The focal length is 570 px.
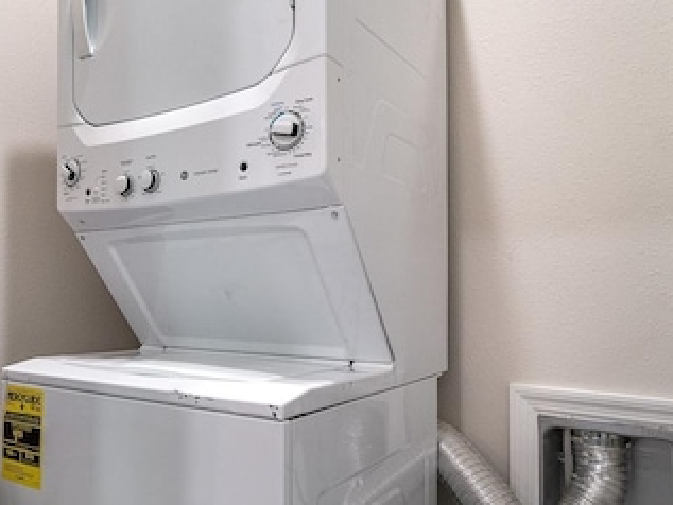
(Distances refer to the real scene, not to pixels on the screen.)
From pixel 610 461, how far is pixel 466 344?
1.34ft

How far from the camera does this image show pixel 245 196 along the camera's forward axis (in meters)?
1.09

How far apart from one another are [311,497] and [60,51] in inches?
46.7

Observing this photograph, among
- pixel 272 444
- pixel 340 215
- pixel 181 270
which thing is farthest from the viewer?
pixel 181 270

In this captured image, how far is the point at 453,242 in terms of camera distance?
64.2 inches

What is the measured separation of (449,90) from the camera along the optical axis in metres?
1.66

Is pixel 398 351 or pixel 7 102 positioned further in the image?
pixel 7 102

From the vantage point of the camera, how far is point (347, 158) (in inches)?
42.2

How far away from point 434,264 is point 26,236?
112 centimetres

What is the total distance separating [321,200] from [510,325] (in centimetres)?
73

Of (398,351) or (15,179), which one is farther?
(15,179)

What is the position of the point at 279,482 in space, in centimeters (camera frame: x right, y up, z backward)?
(-9, -36, -87)

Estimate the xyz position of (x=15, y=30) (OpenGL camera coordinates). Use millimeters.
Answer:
(-909, 629, -1514)

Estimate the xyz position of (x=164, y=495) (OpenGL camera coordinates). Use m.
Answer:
(-0.31, -0.43, -0.96)

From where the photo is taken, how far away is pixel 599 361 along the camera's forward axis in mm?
1458

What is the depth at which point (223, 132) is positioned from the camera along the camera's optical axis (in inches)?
43.3

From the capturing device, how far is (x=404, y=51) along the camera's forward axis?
1.35 m

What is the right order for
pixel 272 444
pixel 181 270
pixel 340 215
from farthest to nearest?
pixel 181 270 > pixel 340 215 > pixel 272 444

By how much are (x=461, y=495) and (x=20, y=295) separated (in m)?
1.28

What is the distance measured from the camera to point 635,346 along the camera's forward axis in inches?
56.3

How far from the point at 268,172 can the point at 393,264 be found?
0.36 metres

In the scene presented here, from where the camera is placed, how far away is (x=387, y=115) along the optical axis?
1.25 metres
